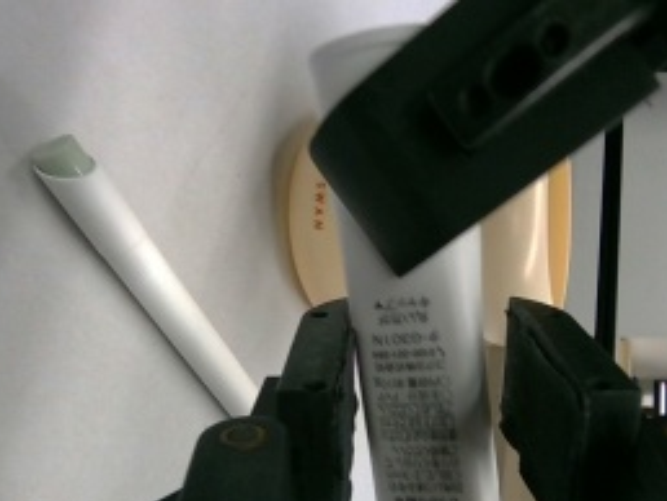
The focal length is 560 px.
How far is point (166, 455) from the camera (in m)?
0.168
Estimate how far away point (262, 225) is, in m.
0.208
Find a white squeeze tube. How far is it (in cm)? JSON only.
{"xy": [73, 174], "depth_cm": 12.5}
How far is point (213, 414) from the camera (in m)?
0.187
